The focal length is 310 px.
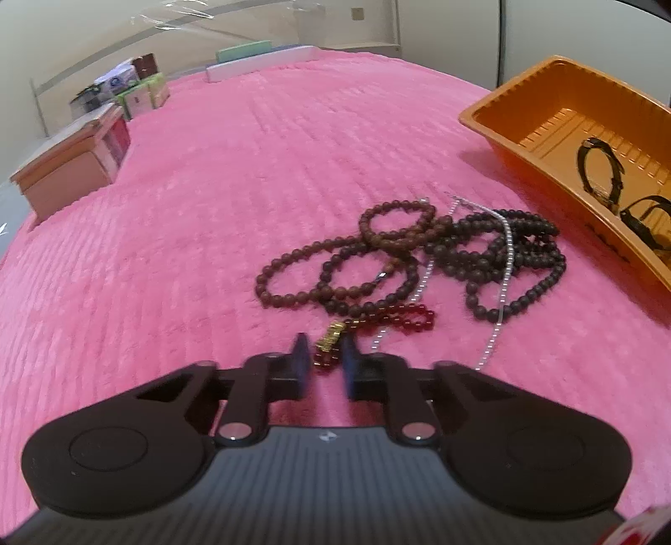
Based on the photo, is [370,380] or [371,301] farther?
[371,301]

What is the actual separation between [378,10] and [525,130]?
1.94 m

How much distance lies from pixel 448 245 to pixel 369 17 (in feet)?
6.83

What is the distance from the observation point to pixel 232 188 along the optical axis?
285 millimetres

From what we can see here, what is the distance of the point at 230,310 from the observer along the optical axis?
0.18 meters

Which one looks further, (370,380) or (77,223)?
(77,223)

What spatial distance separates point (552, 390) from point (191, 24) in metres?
1.87

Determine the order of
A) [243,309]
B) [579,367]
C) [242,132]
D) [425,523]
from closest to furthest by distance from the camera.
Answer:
1. [425,523]
2. [579,367]
3. [243,309]
4. [242,132]

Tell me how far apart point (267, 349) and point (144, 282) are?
0.394ft

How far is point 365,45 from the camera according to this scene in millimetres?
1459

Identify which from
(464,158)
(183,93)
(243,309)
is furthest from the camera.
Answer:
(183,93)

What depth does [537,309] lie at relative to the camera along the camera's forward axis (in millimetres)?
154

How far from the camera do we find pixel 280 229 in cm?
23.0

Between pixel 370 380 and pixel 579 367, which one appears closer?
pixel 370 380

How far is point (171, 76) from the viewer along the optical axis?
4.213ft

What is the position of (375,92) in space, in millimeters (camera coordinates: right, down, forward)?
(82, -299, 481)

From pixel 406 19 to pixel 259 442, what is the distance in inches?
85.08

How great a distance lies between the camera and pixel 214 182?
300mm

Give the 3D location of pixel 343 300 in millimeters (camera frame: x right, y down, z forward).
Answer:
(9, 20, 177)

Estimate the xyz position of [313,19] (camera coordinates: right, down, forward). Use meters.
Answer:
(-0.085, -1.427, 1.409)

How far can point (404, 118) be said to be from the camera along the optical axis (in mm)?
378

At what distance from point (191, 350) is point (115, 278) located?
0.12 m

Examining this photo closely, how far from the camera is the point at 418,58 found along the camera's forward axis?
1575 millimetres
